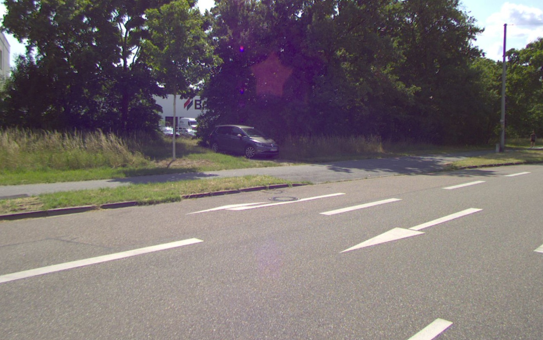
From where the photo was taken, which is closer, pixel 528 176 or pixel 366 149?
pixel 528 176

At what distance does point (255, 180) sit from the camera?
1222 centimetres

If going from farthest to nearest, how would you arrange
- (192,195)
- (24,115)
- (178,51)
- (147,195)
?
(24,115) > (178,51) > (192,195) > (147,195)

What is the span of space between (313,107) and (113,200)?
19.9 metres

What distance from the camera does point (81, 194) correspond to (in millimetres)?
8786

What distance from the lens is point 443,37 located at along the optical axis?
39.1m

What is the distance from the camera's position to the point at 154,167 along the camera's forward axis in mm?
14702

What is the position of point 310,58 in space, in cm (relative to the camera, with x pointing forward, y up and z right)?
(2734, 725, 264)

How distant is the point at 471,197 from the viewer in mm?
10602

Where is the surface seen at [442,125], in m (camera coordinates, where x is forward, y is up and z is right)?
(38.52, 3.96, 15.63)

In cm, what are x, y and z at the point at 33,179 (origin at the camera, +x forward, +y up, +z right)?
(1086, -27, -660)

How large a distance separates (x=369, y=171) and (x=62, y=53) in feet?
77.1

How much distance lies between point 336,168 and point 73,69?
1830cm

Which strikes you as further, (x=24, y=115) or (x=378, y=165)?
(x=24, y=115)

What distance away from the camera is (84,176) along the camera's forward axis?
1200 cm

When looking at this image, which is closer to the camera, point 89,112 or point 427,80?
point 89,112

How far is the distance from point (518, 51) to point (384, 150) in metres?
23.0

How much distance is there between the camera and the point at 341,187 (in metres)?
12.4

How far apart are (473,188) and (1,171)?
1381cm

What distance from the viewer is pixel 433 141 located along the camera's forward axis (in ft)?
128

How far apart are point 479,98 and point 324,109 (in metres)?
18.2

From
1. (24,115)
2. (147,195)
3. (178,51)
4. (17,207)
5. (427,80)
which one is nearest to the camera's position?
(17,207)

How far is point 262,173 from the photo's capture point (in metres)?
14.6
